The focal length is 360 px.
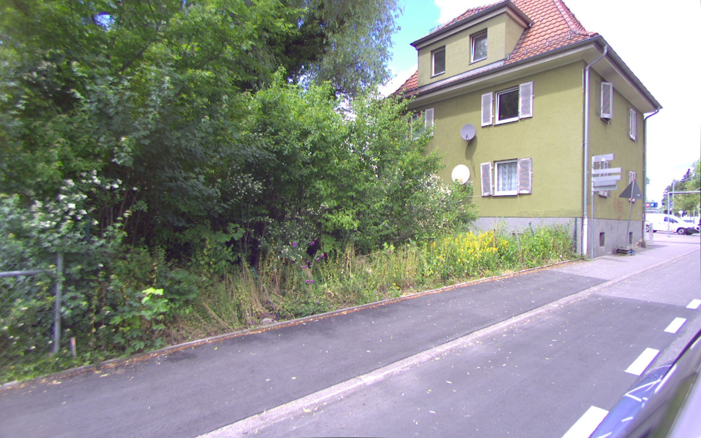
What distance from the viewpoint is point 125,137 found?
3.71 m

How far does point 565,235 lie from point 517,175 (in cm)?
329

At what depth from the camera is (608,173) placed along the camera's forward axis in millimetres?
13736

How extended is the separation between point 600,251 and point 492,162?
4904mm

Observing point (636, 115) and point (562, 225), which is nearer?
point (562, 225)

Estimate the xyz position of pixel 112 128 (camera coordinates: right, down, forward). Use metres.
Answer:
(-2.42, -0.87, 3.77)

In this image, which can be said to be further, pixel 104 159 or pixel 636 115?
pixel 636 115

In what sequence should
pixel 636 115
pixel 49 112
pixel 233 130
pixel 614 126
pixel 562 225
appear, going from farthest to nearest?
pixel 636 115 > pixel 614 126 > pixel 562 225 > pixel 233 130 > pixel 49 112

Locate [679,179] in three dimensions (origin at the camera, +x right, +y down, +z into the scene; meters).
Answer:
(62.57, -6.32, 67.96)

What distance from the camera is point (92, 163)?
3.76 m

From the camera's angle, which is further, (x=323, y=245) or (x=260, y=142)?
(x=323, y=245)

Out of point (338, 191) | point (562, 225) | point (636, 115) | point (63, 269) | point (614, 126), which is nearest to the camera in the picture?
point (63, 269)

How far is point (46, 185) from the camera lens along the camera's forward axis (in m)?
3.59

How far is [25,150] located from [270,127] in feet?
10.4

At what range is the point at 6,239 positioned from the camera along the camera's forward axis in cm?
298

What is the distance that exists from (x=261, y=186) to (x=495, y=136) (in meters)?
11.5

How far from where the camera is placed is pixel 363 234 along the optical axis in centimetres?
741

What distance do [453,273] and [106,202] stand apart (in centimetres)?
654

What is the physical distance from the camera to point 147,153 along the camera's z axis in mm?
4033

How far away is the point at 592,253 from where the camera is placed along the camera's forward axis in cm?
1264

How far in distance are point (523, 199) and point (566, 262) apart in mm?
3378

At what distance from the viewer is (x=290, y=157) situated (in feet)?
22.2

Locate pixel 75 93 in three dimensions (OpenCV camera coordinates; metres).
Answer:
(-2.97, -1.28, 3.97)
